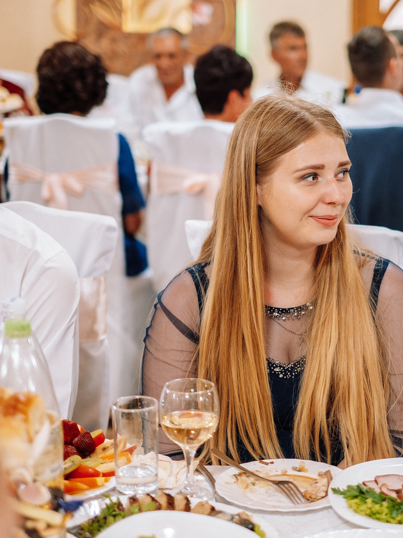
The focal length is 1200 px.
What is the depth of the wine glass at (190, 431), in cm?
166.4
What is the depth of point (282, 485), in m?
1.67
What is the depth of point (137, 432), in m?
1.65
